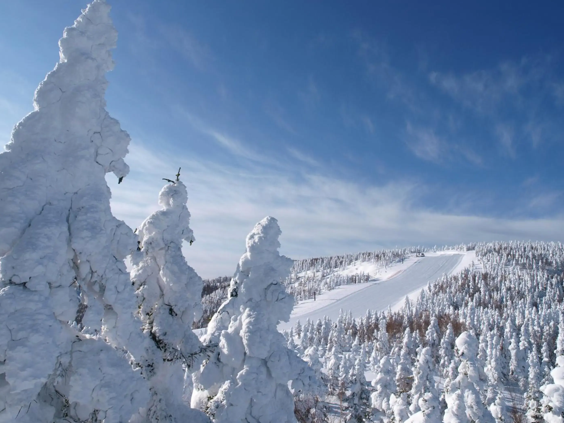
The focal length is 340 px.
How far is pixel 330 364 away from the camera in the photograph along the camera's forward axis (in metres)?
63.5

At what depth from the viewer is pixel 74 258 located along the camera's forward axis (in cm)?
865

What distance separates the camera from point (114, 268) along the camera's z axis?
8992 mm

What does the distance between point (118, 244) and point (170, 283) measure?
356 cm

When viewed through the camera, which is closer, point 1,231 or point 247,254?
point 1,231

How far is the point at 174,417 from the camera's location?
467 inches

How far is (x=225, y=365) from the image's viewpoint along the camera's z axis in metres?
13.2

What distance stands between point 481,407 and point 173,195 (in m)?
27.7

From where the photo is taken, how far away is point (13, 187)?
310 inches

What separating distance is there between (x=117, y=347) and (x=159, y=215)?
16.0 feet

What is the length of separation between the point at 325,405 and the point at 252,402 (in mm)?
20237

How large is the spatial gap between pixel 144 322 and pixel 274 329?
4.77m

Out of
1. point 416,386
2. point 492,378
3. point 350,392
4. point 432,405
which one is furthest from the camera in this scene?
point 492,378

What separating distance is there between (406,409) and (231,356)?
77.8 feet

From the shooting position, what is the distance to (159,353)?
1189 centimetres

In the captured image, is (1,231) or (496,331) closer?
(1,231)

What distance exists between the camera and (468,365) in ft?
81.2

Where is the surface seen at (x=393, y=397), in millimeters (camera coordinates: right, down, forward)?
(11065, 18382, 33981)

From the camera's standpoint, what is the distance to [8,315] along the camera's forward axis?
6.87 m

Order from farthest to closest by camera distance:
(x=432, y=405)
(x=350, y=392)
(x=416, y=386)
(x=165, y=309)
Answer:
(x=416, y=386) → (x=350, y=392) → (x=432, y=405) → (x=165, y=309)

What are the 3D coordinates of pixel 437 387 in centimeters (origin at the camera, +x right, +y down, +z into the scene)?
(2502, 2838, 5509)

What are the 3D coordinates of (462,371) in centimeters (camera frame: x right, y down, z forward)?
(1318, 1164, 2493)

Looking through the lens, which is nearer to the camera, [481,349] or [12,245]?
[12,245]
